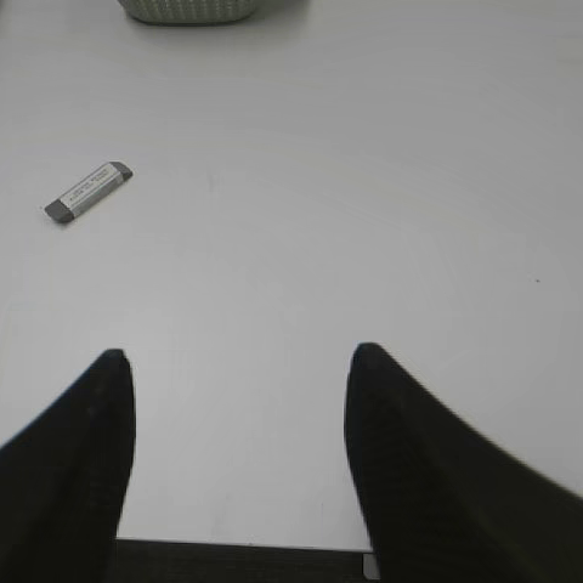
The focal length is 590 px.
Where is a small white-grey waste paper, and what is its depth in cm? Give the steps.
Location: (112, 175)
Edges: (53, 218), (124, 165)
Apparent span = sqrt((124 - 53)**2 + (218 - 165)**2) = 89 px
Actual span ~ 6.2 cm
Depth = focal length * actual span / apparent span = 590 * 6.2 / 89 = 41.1 cm
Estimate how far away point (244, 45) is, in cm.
48.3
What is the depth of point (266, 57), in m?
0.476
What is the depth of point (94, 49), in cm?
49.0
